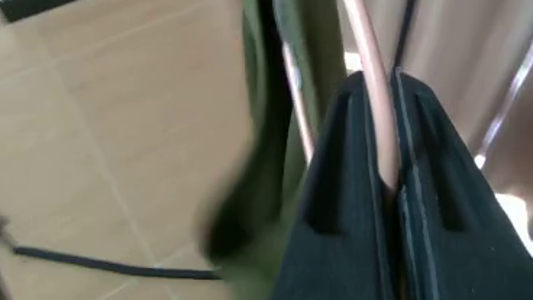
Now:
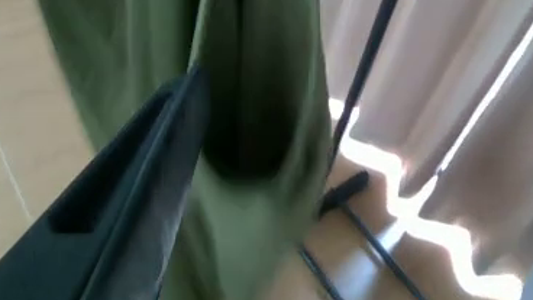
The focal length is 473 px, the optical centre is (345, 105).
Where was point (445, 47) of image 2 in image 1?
[480, 22]
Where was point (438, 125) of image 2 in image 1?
[483, 98]
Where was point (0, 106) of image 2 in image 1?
[94, 114]
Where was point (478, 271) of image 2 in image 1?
out of view
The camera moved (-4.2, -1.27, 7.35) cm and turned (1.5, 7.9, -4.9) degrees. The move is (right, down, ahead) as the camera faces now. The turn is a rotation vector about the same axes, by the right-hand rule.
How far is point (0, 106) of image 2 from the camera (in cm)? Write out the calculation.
Same point in image 1: (94, 114)
Lens distortion: small
With the camera's turn undone = (94, 114) rotated by (-1.5, -7.9, 4.9) degrees = (3, 101)
Disparity in y = 101 - 106 = -5 px, too small to triangulate
Estimated depth ≈ 119.8 cm
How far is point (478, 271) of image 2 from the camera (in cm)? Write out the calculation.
Same point in image 1: out of view, so can't triangulate
Estimated depth ≈ 112.4 cm
